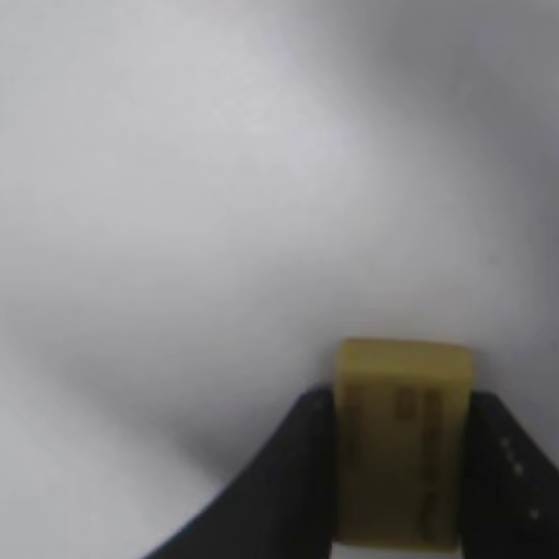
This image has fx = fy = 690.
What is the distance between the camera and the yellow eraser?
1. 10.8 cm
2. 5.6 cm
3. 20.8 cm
1
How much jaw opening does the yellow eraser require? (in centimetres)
2.0 cm
